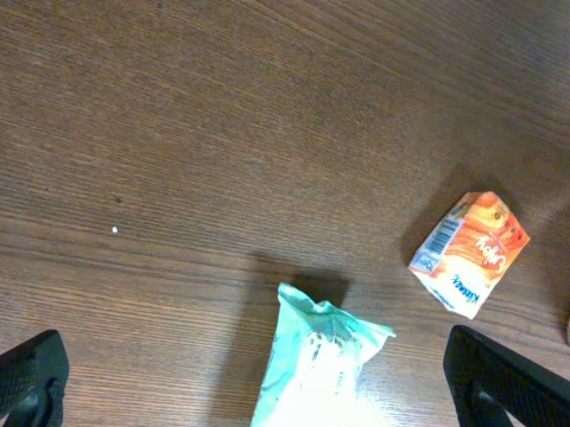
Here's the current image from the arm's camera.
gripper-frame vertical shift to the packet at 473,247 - down by 61 millimetres
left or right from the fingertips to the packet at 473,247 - right
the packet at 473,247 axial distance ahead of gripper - 151 millimetres
